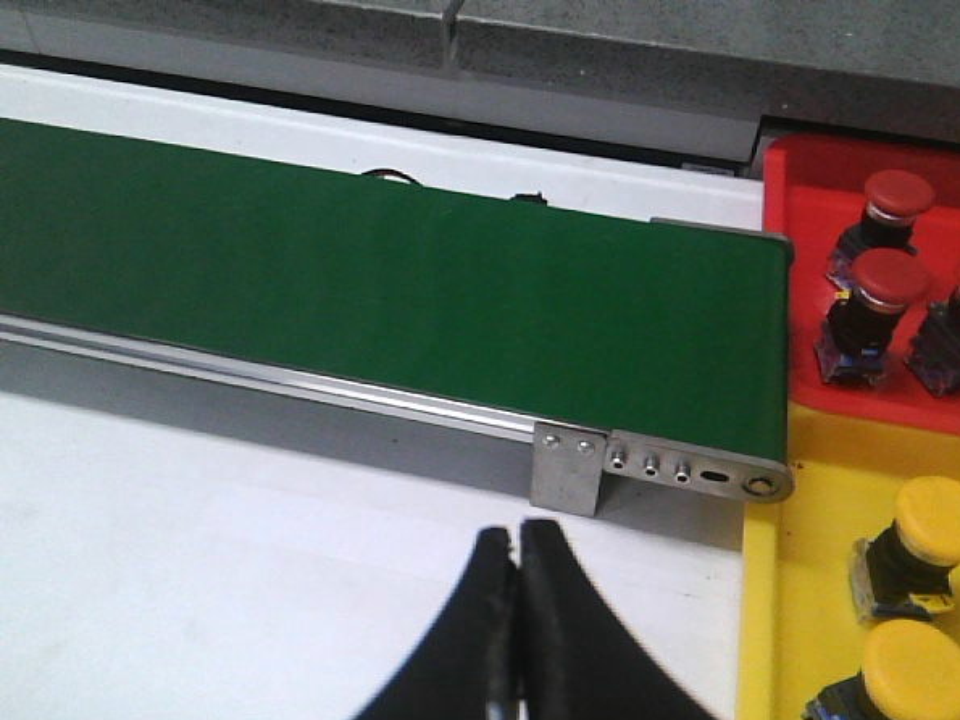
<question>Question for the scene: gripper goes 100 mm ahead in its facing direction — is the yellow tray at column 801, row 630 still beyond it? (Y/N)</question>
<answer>Y</answer>
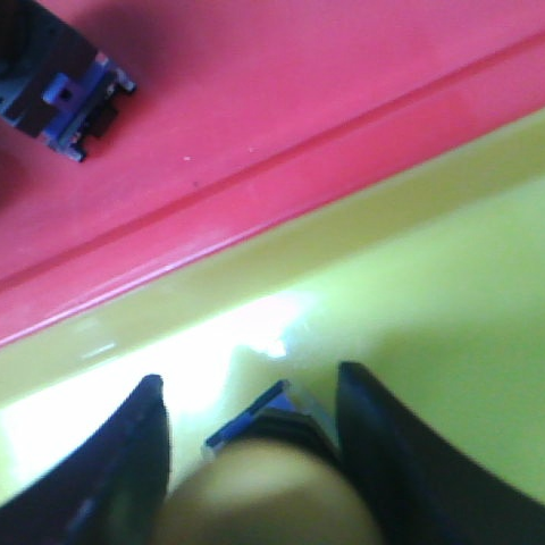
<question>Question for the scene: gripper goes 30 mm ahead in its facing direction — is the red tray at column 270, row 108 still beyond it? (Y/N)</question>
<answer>Y</answer>
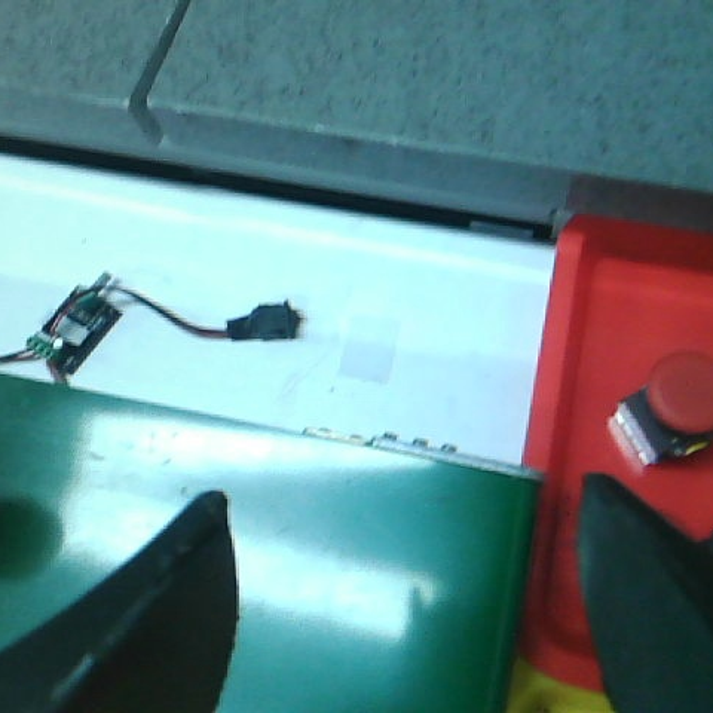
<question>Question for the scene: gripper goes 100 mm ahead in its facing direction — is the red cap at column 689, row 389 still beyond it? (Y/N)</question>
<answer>Y</answer>
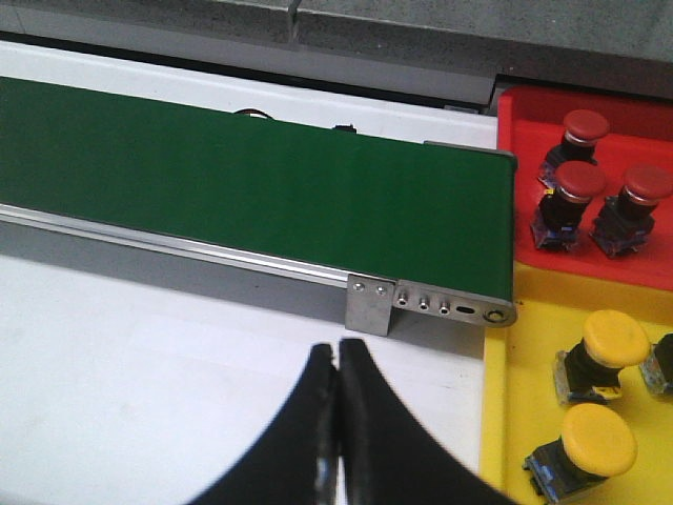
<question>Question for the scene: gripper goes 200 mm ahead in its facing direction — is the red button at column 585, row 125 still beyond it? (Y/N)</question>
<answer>Y</answer>
